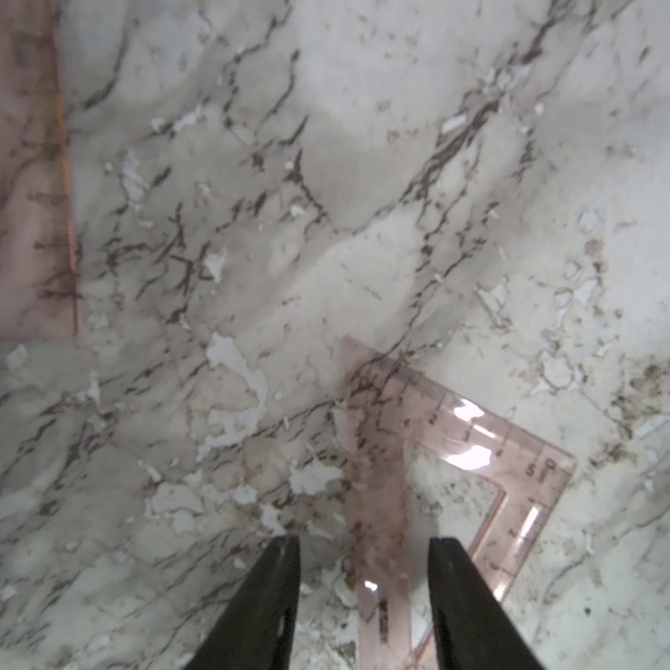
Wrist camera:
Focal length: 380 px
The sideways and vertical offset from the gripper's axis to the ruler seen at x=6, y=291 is 0.082 m left and 0.059 m up.
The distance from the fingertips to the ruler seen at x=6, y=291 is 0.103 m.
